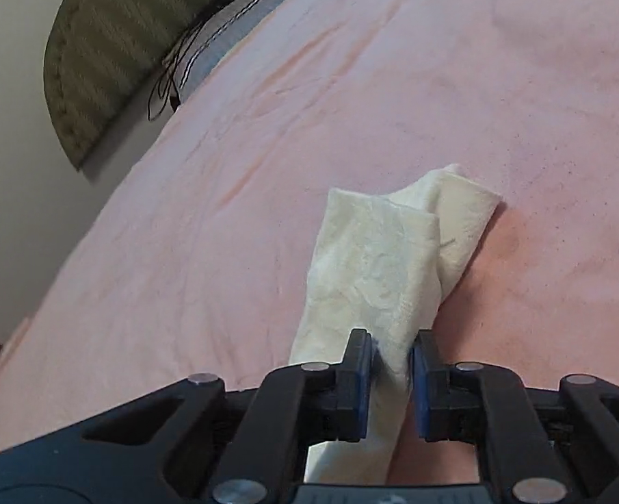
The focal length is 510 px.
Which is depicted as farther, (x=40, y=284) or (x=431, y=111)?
(x=40, y=284)

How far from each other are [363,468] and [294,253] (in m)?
0.139

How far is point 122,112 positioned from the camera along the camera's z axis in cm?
133.0

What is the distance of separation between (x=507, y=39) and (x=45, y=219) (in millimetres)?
1530

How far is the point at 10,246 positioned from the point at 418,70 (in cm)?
158.1

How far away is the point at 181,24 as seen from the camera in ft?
4.008

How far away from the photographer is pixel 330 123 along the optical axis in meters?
0.310

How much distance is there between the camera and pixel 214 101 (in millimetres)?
515

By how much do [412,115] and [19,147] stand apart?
141.9cm

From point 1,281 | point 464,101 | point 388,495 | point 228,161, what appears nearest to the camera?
point 388,495

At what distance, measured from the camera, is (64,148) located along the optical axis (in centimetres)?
131.9

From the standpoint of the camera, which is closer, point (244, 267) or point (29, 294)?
point (244, 267)

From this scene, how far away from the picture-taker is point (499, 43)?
234mm

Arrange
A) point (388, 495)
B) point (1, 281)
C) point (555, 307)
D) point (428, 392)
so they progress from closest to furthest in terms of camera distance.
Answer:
point (388, 495)
point (428, 392)
point (555, 307)
point (1, 281)

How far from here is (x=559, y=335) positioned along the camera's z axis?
14.2cm

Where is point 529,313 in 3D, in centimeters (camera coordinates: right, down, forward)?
(7.1, 2.0, 15.4)

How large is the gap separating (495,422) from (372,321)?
8.0 centimetres

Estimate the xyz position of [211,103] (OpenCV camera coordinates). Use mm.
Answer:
(-108, -155, 521)

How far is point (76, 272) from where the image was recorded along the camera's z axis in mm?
604

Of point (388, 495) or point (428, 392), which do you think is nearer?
point (388, 495)

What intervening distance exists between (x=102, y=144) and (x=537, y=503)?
149.8 centimetres

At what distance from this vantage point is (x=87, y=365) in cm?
42.3

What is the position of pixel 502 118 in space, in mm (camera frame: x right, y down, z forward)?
(83, -59, 207)
